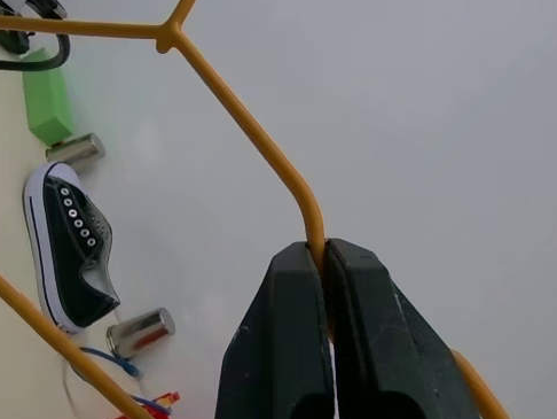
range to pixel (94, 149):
74 centimetres
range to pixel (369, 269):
8 centimetres
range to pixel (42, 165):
64 centimetres
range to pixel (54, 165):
64 centimetres
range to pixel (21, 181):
61 centimetres
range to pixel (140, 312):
69 centimetres
